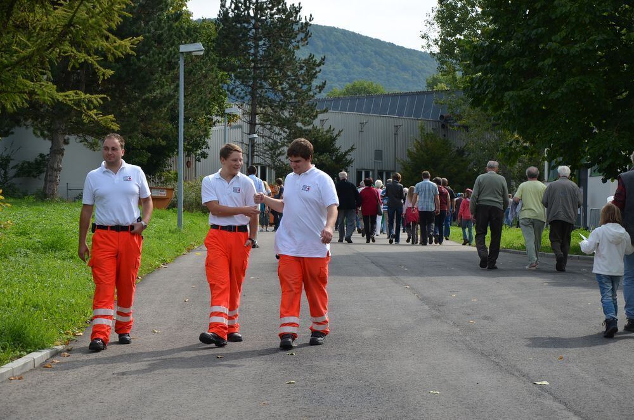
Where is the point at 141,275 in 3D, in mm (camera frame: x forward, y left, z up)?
(13234, 2708, -1000)

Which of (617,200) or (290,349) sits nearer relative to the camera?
(290,349)

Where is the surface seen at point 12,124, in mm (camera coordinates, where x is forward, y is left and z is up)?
(34188, 12089, 3416)

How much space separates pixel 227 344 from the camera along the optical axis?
7668mm

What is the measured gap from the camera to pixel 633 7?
19.2 metres

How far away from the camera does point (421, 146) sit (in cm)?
6512

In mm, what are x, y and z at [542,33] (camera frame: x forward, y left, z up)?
(19734, -5174, 4039)

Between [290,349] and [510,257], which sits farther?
[510,257]

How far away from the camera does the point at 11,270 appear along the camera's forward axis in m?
11.7

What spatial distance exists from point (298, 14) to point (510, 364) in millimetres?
50337

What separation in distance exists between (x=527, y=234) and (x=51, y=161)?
2447 centimetres

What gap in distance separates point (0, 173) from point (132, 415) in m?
38.7

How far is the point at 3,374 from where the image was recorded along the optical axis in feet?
20.0

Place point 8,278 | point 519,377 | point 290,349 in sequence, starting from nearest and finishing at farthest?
1. point 519,377
2. point 290,349
3. point 8,278

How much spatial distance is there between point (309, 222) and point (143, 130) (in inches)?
1183

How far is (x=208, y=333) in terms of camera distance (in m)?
7.44

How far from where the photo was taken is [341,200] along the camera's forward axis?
888 inches

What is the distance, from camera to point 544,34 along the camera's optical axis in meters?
19.8

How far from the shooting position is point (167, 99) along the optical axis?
35.5m

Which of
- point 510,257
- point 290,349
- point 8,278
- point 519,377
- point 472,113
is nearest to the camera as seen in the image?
point 519,377

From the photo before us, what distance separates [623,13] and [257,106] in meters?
39.0

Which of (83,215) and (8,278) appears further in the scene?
(8,278)

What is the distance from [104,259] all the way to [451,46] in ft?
158
